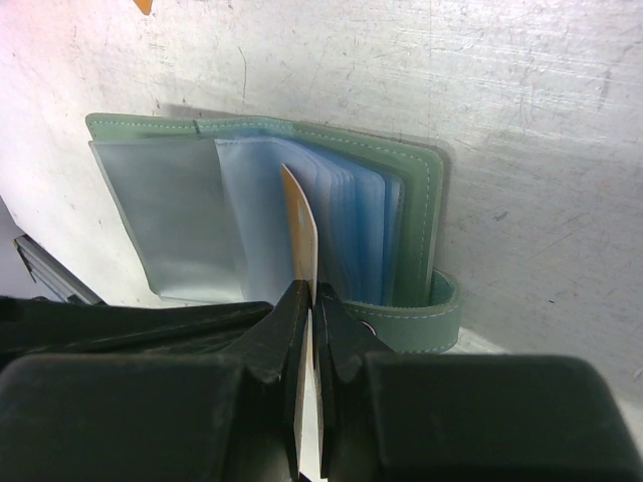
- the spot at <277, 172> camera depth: 15.7 centimetres
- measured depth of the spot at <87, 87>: 23.4 centimetres
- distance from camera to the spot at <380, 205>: 12.9 centimetres
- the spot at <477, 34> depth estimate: 9.4 centimetres
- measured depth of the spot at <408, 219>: 13.0 centimetres
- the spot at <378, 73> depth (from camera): 11.5 centimetres
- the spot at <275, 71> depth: 13.8 centimetres
